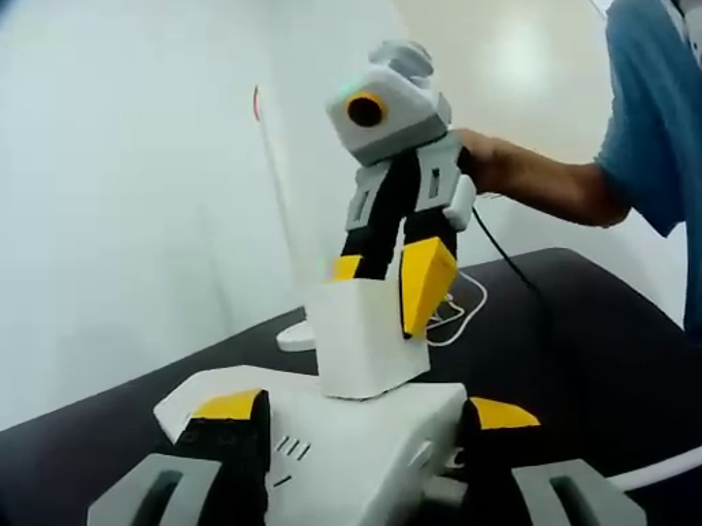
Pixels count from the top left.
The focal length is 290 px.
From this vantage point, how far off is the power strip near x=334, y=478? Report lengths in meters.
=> 0.071 meters
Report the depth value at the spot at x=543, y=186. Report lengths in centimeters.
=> 21.4 centimeters
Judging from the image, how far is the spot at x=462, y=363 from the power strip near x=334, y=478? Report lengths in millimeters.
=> 160 millimeters
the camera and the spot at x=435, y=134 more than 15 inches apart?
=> no
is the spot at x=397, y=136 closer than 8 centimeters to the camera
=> no
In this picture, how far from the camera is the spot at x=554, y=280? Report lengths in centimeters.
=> 32.2 centimeters
